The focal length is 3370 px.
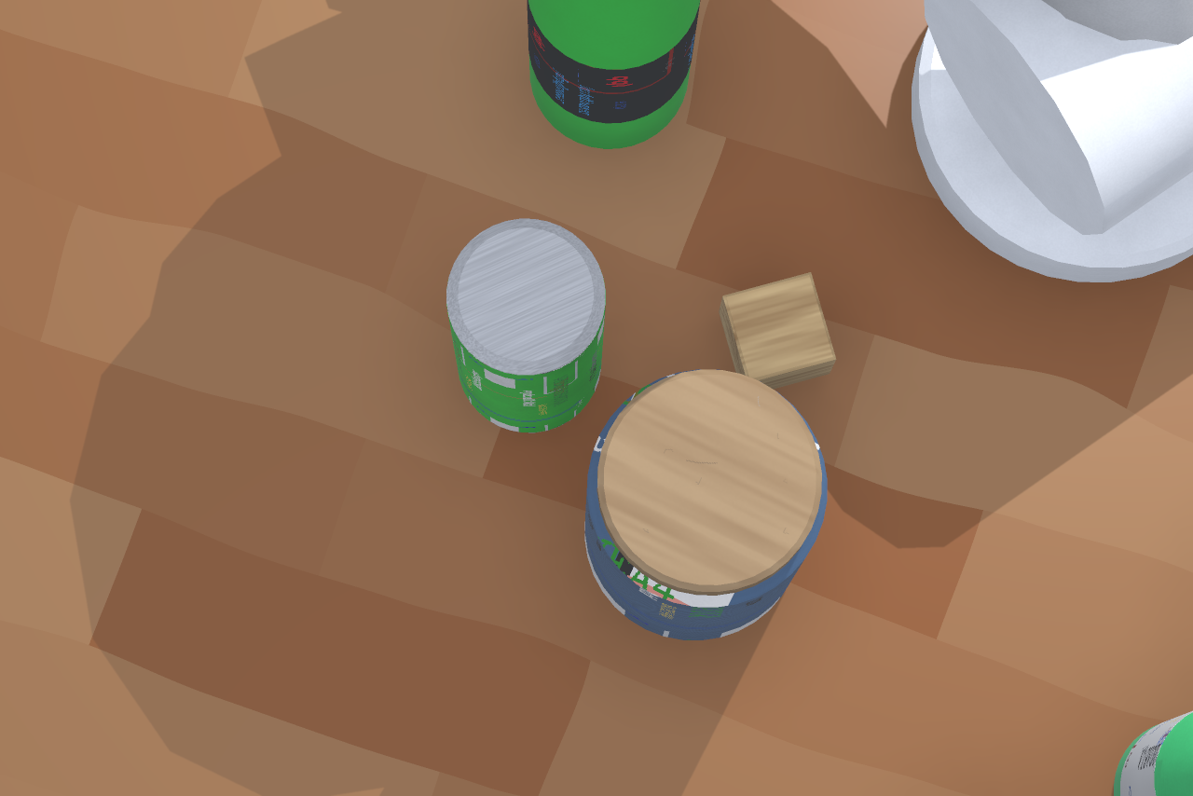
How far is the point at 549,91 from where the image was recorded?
1.219 metres

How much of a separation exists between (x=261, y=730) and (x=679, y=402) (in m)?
0.229

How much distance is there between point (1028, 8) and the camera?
3.607 ft

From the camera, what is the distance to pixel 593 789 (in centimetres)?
122.5

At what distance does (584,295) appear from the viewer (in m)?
1.118

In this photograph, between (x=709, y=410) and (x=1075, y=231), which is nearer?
(x=709, y=410)

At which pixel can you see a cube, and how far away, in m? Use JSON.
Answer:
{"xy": [778, 332], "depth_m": 1.219}

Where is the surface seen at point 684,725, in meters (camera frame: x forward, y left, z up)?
(1.229, -0.032, -0.119)

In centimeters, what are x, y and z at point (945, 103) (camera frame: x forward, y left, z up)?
(123.2, -12.7, 10.7)

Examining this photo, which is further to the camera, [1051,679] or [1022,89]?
[1051,679]

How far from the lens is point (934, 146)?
4.042ft

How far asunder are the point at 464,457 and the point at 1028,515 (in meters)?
0.209

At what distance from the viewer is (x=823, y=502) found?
3.659 feet

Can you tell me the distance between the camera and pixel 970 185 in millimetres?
1227

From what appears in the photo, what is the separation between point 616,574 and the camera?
1.135 m

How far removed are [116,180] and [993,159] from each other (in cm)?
32.5

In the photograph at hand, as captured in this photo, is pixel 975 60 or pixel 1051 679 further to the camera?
pixel 1051 679

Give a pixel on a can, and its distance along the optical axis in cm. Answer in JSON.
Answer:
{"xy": [527, 323], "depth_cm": 111.6}

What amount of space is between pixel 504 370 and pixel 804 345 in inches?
5.77
